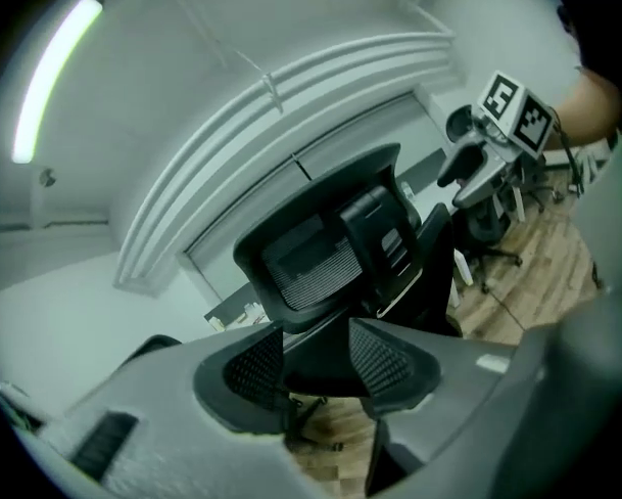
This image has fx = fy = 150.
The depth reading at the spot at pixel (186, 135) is 1.14m.
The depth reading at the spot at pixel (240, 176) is 1.32m.
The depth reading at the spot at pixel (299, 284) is 0.21m.
